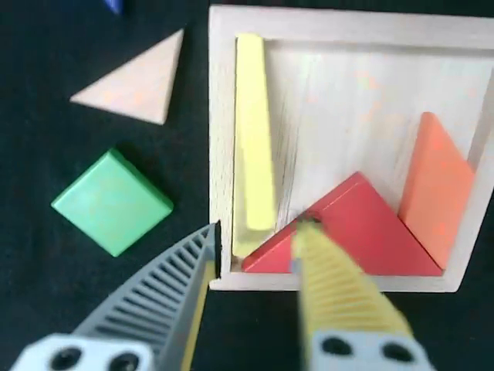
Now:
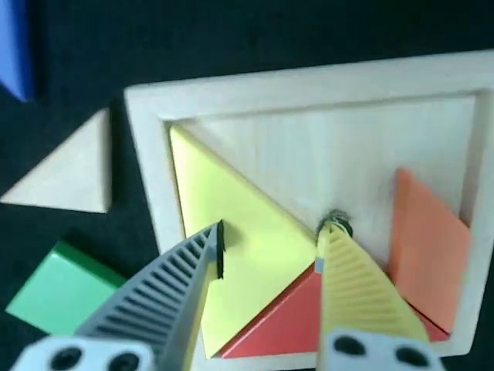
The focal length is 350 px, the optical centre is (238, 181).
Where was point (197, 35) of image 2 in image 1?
out of view
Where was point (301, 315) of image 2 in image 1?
hidden
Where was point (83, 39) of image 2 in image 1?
out of view
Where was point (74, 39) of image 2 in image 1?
out of view
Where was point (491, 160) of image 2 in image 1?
out of view
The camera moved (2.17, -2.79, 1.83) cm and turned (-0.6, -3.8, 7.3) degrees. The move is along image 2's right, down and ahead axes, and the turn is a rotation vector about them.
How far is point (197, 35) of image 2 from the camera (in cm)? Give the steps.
Match in image 1: out of view, so can't triangulate
Depth by eye ≈ 10.2 cm
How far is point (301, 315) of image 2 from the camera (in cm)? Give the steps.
Match in image 1: hidden, so can't triangulate
Depth by eye ≈ 13.7 cm
